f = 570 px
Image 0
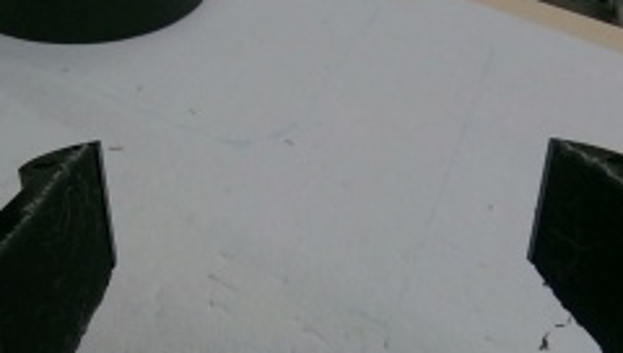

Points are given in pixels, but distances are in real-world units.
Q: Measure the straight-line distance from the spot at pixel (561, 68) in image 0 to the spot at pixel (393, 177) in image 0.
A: 150 millimeters.
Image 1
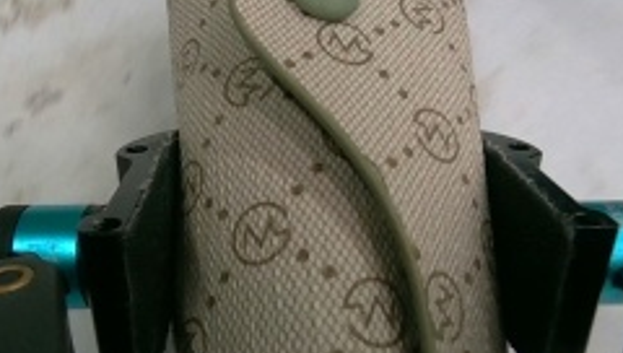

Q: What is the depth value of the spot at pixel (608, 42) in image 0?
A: 383 millimeters.
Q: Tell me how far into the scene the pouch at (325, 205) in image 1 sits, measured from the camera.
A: 75 millimeters.
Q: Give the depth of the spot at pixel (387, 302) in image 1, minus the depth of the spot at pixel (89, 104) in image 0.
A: -182 millimeters.
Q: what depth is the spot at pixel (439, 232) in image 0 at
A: 232 millimeters.
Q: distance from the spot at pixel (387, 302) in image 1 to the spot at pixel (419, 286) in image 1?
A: 4 millimeters.
